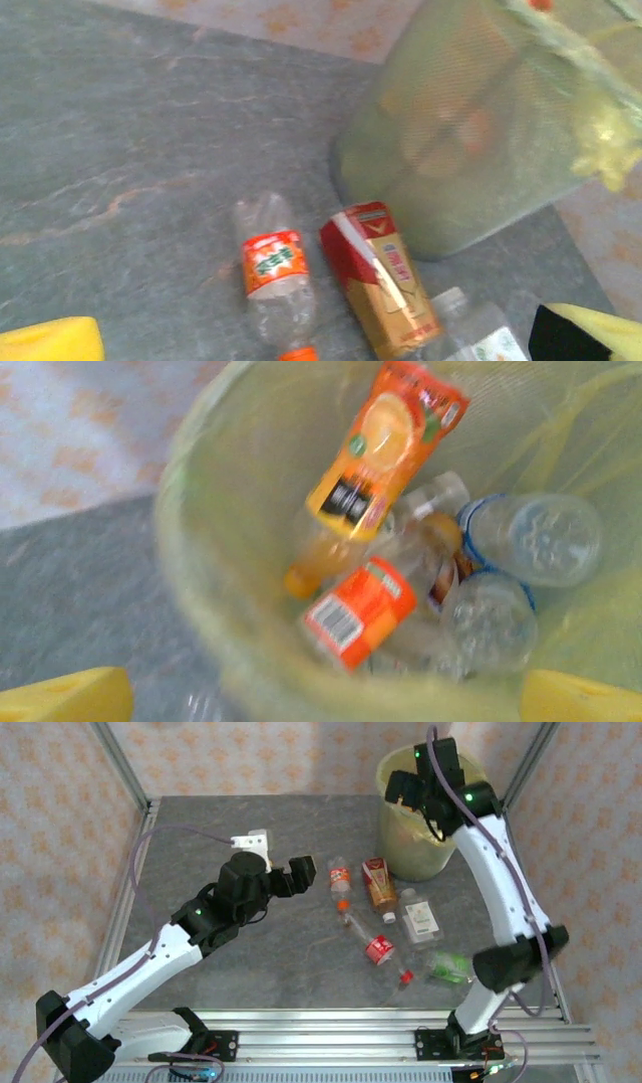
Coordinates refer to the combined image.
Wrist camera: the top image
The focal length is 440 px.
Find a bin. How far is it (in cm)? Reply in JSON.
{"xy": [493, 97], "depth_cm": 33.5}
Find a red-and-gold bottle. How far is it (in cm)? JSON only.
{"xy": [381, 282], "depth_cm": 39.0}
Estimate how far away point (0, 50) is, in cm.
42.8
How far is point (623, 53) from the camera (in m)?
0.453
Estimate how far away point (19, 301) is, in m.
0.315
